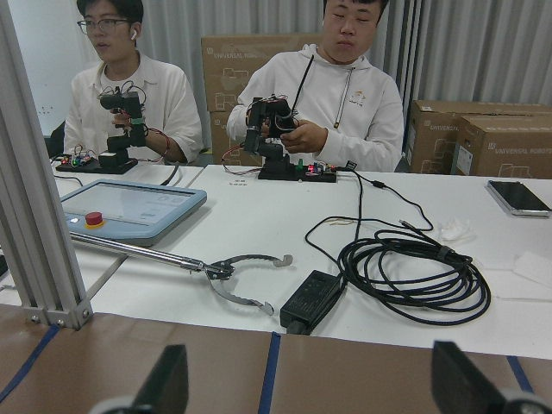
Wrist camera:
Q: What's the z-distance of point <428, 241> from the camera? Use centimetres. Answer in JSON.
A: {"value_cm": 72.4}
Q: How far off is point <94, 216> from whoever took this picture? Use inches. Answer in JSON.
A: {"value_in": 28.6}
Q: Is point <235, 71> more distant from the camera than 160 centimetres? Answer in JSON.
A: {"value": true}
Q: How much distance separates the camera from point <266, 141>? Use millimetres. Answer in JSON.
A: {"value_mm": 1078}
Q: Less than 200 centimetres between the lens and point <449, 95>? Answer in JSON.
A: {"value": false}
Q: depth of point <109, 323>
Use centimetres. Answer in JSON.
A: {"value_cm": 44.6}
